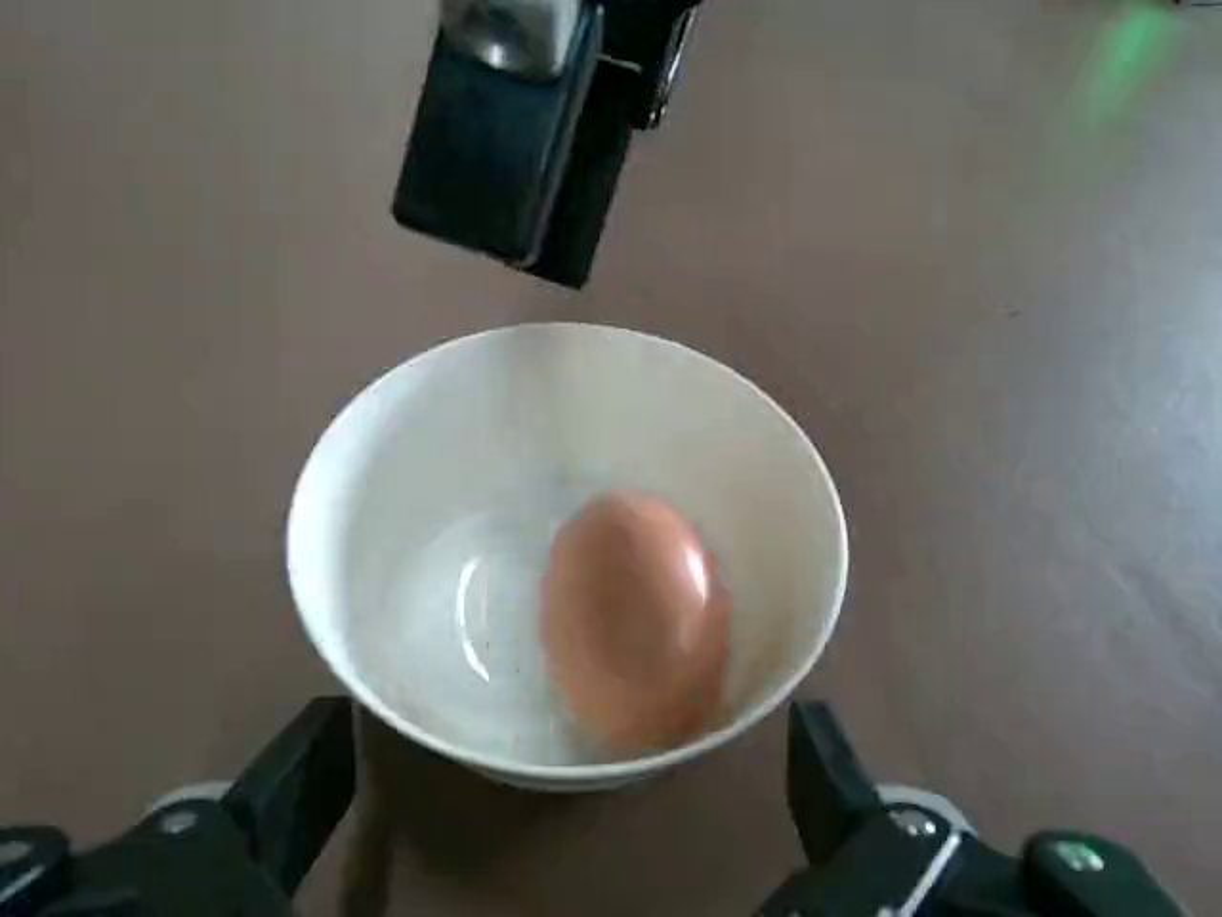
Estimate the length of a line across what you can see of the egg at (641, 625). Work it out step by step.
True span ≈ 4.4 cm
Edge pixels: (541, 625), (730, 625)
Span in pixels = 730 - 541 = 189 px
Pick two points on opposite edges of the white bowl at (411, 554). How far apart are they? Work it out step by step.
True span ≈ 10.8 cm
Edge pixels: (327, 431), (807, 671)
Span in pixels = √((807 - 327)² + (671 - 431)²) = 537 px
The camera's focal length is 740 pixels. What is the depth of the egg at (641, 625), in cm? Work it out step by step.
Depth = focal length · true span / span in pixels = 740 · 4.4 / 189 = 17.2 cm
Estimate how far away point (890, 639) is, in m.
0.197
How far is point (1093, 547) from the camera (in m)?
0.223
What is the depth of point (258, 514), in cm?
20.6
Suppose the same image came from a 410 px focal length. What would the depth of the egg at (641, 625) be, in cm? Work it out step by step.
Depth = focal length · true span / span in pixels = 410 · 4.4 / 189 = 9.5 cm
